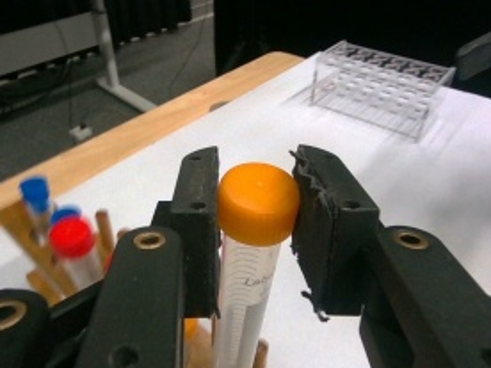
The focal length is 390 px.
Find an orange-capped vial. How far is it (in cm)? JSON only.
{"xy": [258, 189], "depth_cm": 9.4}
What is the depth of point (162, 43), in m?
2.504
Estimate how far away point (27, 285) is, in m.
0.320
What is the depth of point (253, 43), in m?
1.633
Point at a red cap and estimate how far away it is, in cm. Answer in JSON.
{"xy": [72, 235], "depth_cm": 18.9}
